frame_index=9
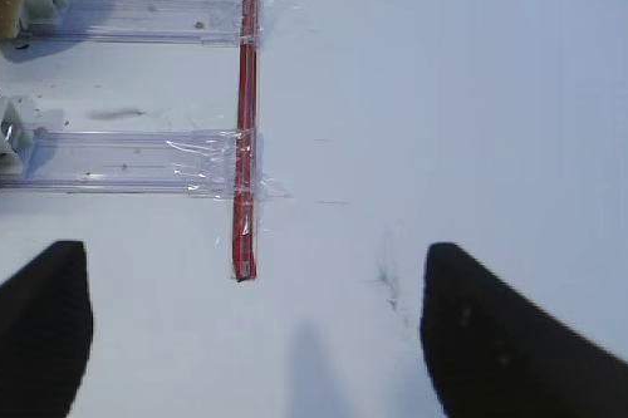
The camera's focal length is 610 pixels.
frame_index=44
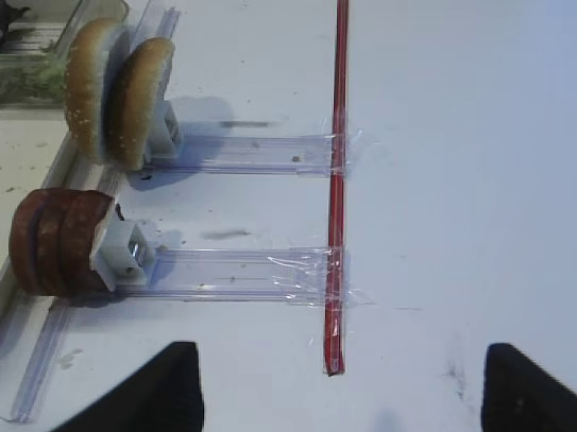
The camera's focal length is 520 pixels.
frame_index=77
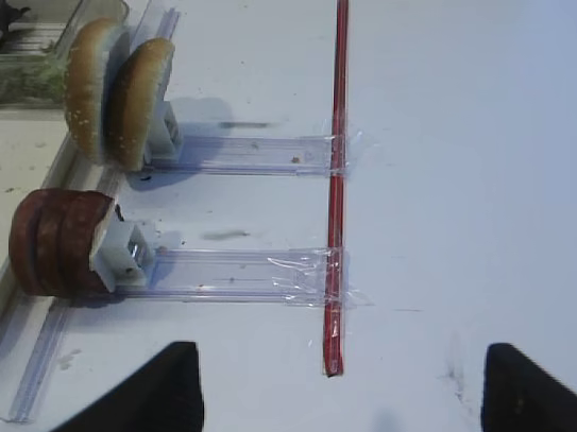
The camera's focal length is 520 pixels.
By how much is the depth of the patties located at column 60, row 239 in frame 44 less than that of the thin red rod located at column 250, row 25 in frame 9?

11.6 cm.

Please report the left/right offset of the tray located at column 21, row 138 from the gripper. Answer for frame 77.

24.7 cm to the left.

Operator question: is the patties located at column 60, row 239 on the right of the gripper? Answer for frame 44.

No.

